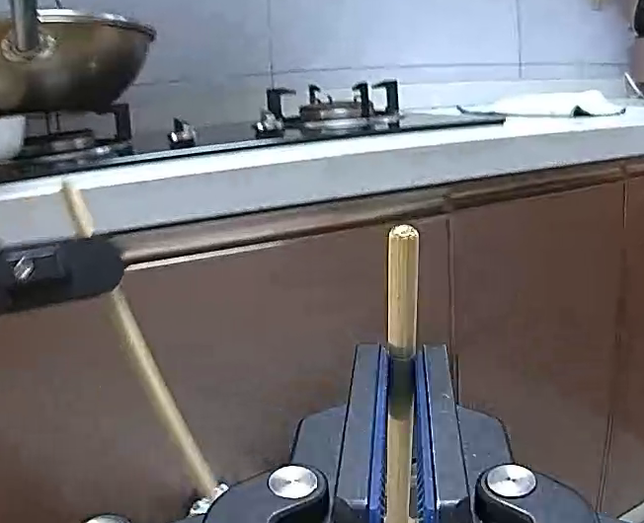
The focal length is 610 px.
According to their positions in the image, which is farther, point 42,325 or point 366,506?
point 42,325

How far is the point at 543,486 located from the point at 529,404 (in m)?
0.77

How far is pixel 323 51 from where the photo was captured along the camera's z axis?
1.15 meters

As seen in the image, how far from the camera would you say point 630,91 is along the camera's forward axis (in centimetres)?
141.5

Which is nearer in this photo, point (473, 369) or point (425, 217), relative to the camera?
point (425, 217)

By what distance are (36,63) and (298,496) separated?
66.6cm

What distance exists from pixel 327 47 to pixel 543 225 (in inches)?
24.79

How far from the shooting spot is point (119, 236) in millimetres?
535

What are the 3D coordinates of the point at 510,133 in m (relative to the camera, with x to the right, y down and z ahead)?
(0.213, -0.145, 0.659)

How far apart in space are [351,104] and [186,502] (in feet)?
1.97

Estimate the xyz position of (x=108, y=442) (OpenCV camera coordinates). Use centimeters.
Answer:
(-22.2, 18.7, 58.1)

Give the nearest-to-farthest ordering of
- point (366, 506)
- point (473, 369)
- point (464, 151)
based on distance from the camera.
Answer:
point (366, 506) → point (464, 151) → point (473, 369)

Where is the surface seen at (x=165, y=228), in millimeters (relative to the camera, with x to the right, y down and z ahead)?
(-145, -29, 550)

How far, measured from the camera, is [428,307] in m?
0.68

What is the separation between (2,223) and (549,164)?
0.60 m

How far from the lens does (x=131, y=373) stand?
0.57 m

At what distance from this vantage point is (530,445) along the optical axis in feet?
2.67

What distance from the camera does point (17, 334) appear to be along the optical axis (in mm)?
521

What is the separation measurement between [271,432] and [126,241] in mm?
259

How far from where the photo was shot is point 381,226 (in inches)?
24.90

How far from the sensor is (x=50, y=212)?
0.50m

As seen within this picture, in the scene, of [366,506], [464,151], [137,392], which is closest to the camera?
[366,506]
